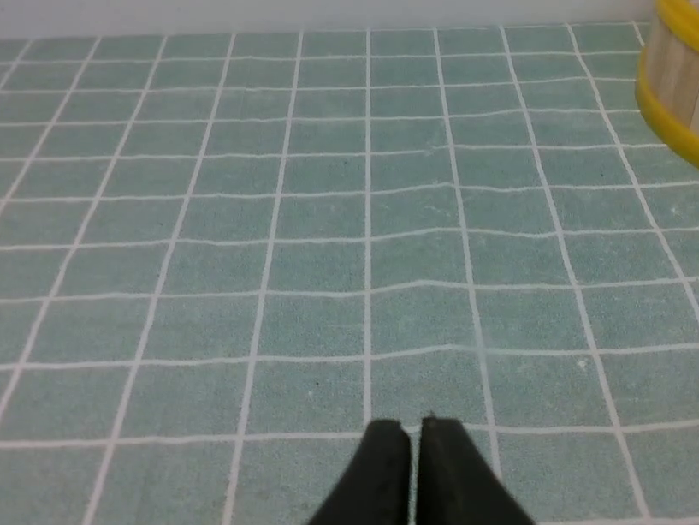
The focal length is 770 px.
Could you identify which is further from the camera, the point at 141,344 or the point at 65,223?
the point at 65,223

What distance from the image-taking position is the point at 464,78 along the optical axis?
19.46 inches

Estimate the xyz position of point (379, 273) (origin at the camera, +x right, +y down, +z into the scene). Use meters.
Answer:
(0.014, 0.005, 0.351)

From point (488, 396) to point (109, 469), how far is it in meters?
0.139

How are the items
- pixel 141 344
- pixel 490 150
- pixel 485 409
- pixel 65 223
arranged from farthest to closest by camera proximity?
1. pixel 490 150
2. pixel 65 223
3. pixel 141 344
4. pixel 485 409

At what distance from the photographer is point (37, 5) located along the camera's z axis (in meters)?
0.546

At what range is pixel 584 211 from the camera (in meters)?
0.384

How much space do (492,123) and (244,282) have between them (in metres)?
0.188

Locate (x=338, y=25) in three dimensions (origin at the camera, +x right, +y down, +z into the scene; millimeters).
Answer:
(-7, -168, 555)

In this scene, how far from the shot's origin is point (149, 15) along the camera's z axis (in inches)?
21.67

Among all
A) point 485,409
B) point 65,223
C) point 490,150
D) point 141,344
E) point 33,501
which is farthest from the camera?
point 490,150

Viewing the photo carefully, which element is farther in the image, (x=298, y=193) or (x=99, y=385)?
(x=298, y=193)

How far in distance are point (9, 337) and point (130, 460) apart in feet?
0.288

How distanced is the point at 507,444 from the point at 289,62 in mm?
326

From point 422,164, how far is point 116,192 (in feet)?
0.525

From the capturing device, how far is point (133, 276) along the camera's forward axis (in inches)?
13.94

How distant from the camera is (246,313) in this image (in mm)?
333

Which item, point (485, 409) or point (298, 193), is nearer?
point (485, 409)

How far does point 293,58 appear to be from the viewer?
520mm

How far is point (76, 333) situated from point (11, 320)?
30 mm

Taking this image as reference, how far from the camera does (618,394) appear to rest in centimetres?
29.2

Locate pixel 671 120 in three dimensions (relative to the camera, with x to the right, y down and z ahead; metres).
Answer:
(0.176, -0.078, 0.416)

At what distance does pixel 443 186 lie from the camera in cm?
40.2
